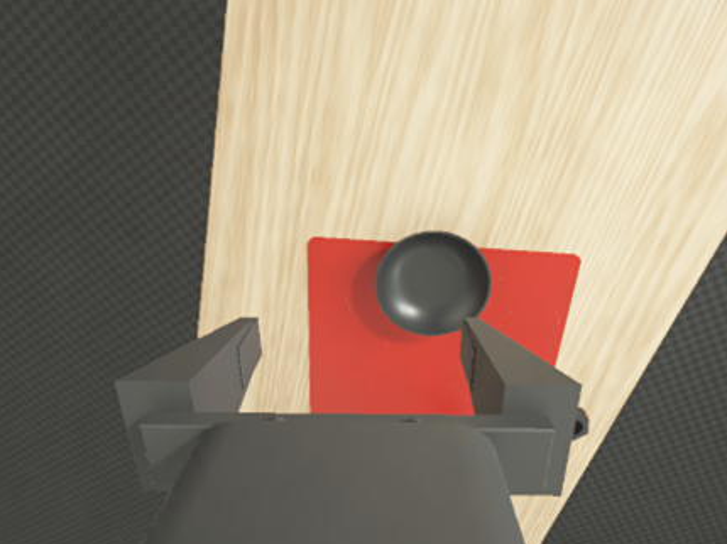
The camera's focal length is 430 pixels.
The gap from the gripper tips to the point at (x=606, y=257) is around thirty-nine centimetres.
Measured sideways from the fingers, the position of the bowl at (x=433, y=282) is six centimetres to the right.
Straight-line range from the fingertips to the point at (x=205, y=277): thirty-nine centimetres.
Ignoring sideways offset, the bowl is ahead of the fingertips along the tool axis by thirty centimetres.
